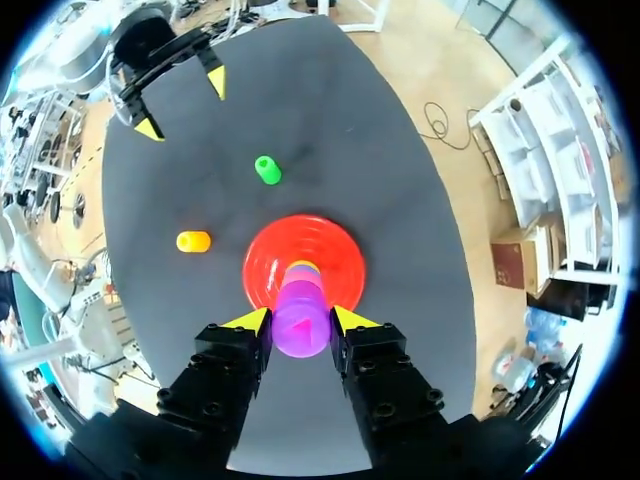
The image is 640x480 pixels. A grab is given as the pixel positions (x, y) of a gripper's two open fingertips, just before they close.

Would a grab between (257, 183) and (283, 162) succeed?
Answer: Yes

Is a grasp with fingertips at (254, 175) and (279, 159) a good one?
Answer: Yes

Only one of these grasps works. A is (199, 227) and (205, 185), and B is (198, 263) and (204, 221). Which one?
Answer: B

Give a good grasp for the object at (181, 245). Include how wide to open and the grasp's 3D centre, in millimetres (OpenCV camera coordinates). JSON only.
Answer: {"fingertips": [[196, 225], [197, 258]], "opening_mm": 49, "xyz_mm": [-166, 12, 284]}

